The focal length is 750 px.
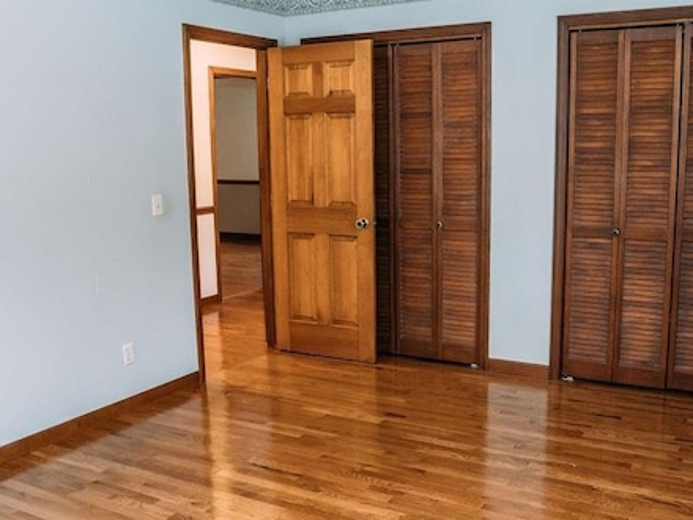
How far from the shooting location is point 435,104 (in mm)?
4575

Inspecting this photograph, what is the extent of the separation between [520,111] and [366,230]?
118cm

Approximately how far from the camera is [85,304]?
3810mm

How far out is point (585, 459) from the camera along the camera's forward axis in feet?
10.8

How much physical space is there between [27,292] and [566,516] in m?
2.55

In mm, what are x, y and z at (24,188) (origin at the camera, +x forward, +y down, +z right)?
(3467, -323, -1454)

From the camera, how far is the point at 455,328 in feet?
15.5

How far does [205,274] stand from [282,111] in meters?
2.39

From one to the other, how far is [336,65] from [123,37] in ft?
4.31

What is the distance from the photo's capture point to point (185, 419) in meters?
3.94

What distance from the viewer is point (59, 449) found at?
3588 millimetres

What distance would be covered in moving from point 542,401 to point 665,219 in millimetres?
1196

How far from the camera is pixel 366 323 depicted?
480 cm

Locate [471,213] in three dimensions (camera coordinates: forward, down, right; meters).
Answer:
(4.57, -0.29, 0.77)

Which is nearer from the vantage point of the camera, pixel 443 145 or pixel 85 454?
pixel 85 454

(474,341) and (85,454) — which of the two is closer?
(85,454)

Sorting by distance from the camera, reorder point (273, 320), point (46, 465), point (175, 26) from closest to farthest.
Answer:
point (46, 465)
point (175, 26)
point (273, 320)

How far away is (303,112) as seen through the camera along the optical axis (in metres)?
4.80

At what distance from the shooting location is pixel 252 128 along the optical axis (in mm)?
10449

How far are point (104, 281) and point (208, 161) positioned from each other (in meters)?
3.00

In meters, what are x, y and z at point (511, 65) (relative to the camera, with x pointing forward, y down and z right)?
(4.32, -1.13, 0.96)

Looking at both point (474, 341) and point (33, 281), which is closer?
point (33, 281)

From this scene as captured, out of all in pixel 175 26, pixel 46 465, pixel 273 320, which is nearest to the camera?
pixel 46 465
